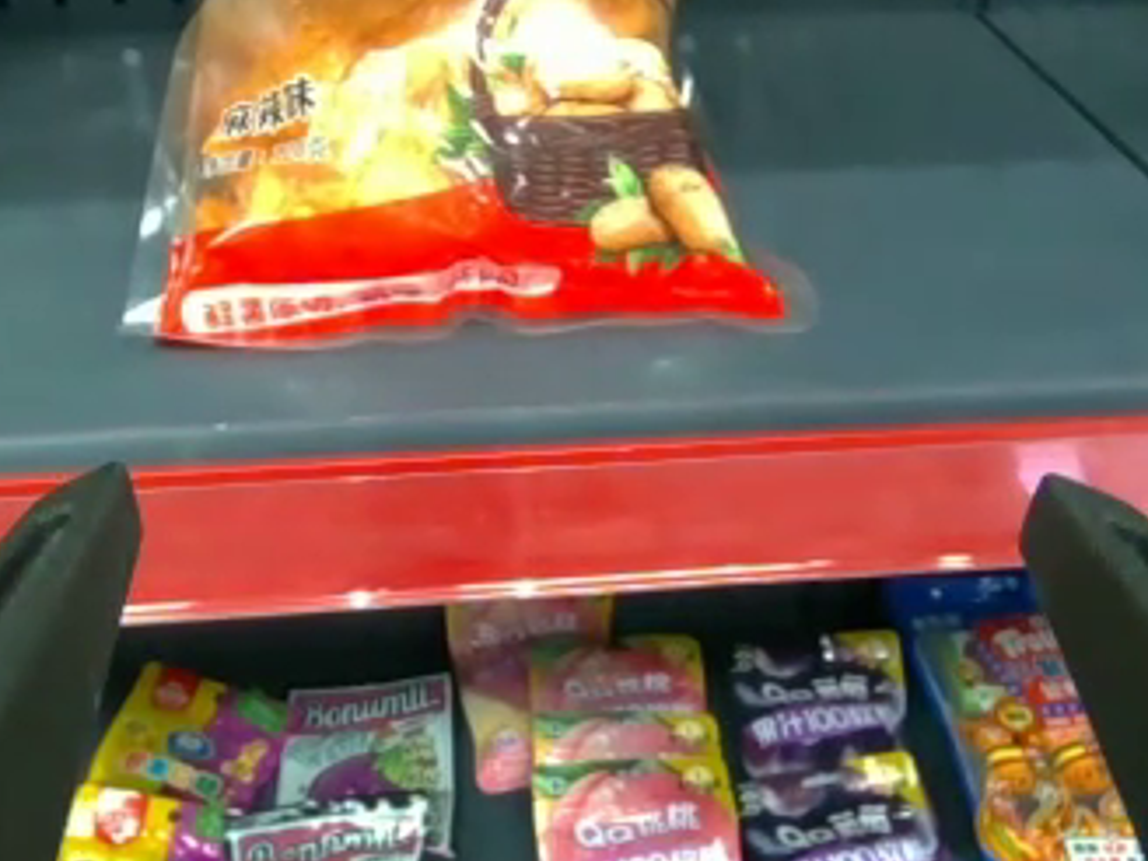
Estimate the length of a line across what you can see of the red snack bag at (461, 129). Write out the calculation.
True size ≈ 15.0 cm
Edge pixels: (166, 129), (694, 129)
Size in the image = 694 - 166 = 528 px
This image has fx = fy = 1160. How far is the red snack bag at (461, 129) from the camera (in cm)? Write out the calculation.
Depth = focal length * true size / size in the image = 1160 * 15.0 / 528 = 33.0 cm
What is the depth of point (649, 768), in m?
0.68
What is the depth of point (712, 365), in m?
0.32
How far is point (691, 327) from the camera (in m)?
0.33
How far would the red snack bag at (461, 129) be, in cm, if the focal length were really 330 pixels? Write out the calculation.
Depth = focal length * true size / size in the image = 330 * 15.0 / 528 = 9.4 cm
